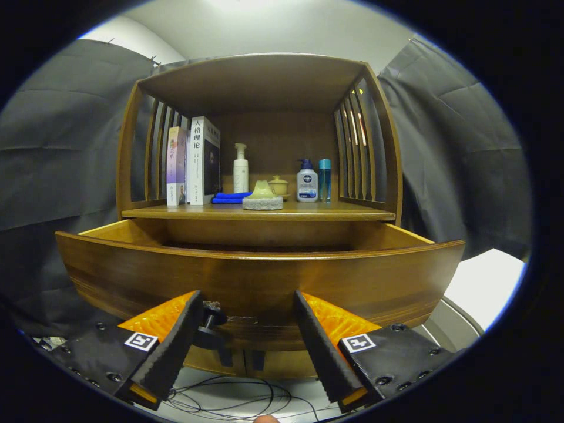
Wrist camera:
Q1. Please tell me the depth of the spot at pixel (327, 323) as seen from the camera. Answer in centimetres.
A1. 9.4 centimetres.

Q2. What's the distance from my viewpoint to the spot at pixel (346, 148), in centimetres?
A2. 53.4 centimetres.

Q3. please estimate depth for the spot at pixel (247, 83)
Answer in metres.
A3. 0.398 metres.

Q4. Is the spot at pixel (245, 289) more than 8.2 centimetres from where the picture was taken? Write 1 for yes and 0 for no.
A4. 1

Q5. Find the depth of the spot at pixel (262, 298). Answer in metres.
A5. 0.141 metres.

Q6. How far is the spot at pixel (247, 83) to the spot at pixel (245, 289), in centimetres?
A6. 53.6 centimetres.

